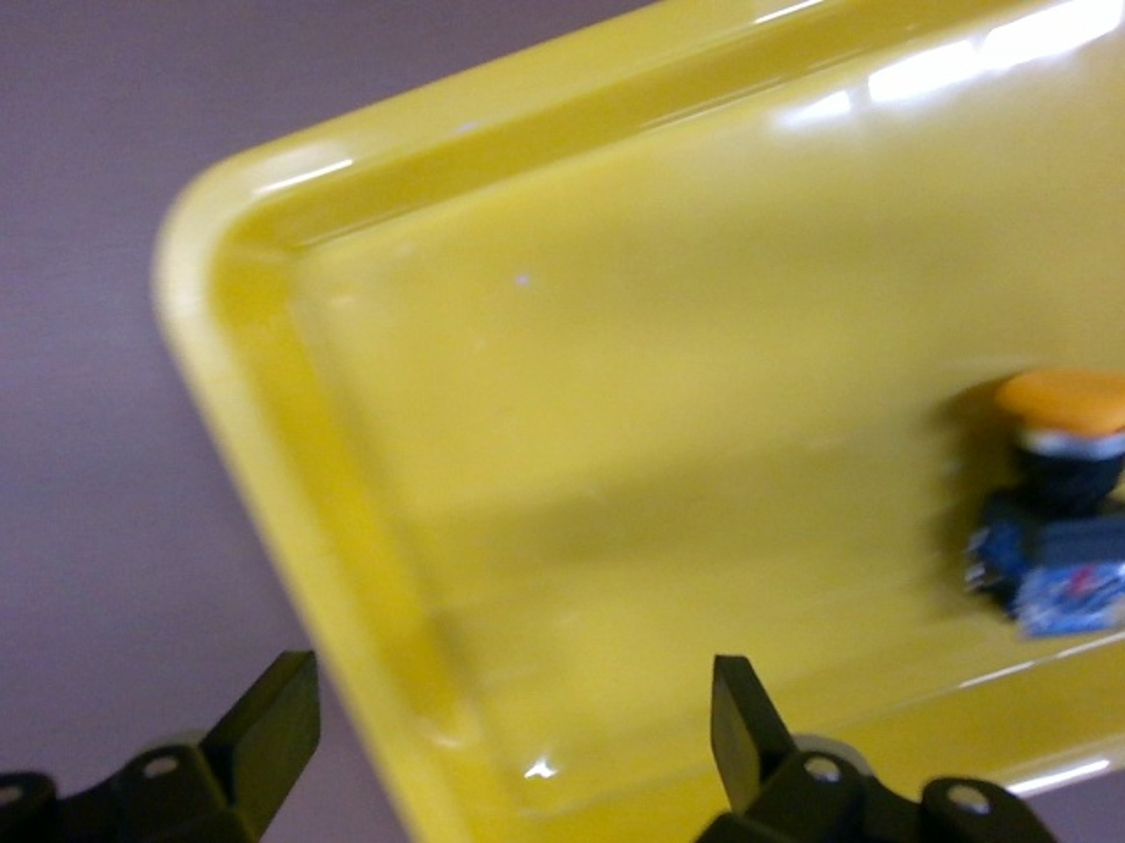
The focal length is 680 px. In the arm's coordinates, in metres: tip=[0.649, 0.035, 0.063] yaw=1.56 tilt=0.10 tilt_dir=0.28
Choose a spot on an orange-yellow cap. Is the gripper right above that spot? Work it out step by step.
Orange-yellow cap: at (1080, 403)
Going straight down, the gripper lands at: (526, 559)
Error right in the image ~ 0.164 m
Error up in the image ~ 0.056 m
Image right, in the arm's axes = (cos(yaw), sin(yaw)) = (cos(1.56), sin(1.56)) = (0.011, 1.000)
Image up, in the arm's axes = (-sin(yaw), cos(yaw)) = (-1.000, 0.011)
Move = error right * image right + error up * image up = 0.164 * (0.011, 1.000) + 0.056 * (-1.000, 0.011) = (-0.054, 0.165) m
Target = tip + move = (0.649, 0.035) + (-0.054, 0.165) = (0.595, 0.200) m
Distance to move = sqrt((-0.054)**2 + 0.165**2) = 0.174 m
Lined up (within 0.02 m)? 0.174 >= 0.02, so no
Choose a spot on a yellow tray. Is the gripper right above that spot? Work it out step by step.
Yellow tray: at (591, 352)
Going straight down, the gripper lands at: (526, 559)
Error right in the image ~ 0.021 m
Error up in the image ~ 0.070 m
Image right, in the arm's axes = (cos(yaw), sin(yaw)) = (cos(1.56), sin(1.56)) = (0.011, 1.000)
Image up, in the arm's axes = (-sin(yaw), cos(yaw)) = (-1.000, 0.011)
Move = error right * image right + error up * image up = 0.021 * (0.011, 1.000) + 0.070 * (-1.000, 0.011) = (-0.070, 0.022) m
Target = tip + move = (0.649, 0.035) + (-0.070, 0.022) = (0.579, 0.057) m
Distance to move = sqrt((-0.070)**2 + 0.022**2) = 0.073 m
Lined up (within 0.02 m)? 0.073 >= 0.02, so no
